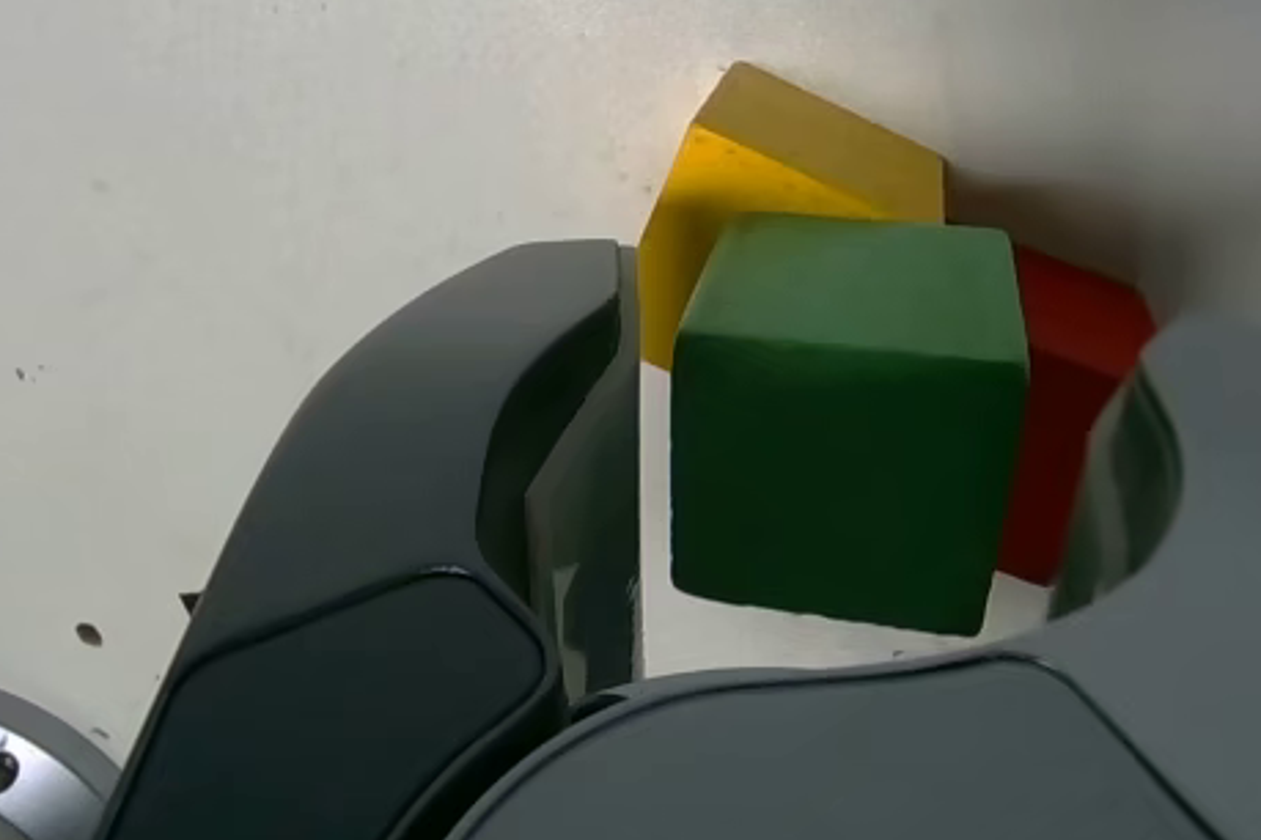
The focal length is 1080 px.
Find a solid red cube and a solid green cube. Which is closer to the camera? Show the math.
Solid red cube: pixel (1086, 319), depth ≈ 16.5 cm
Solid green cube: pixel (847, 352), depth ≈ 11.6 cm
Depths: 11.6 < 16.5
Closer to the camera: solid green cube
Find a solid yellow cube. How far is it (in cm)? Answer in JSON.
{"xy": [767, 146], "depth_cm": 15.1}
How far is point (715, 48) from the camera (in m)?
0.182
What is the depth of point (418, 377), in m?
0.093
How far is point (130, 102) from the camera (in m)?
0.220
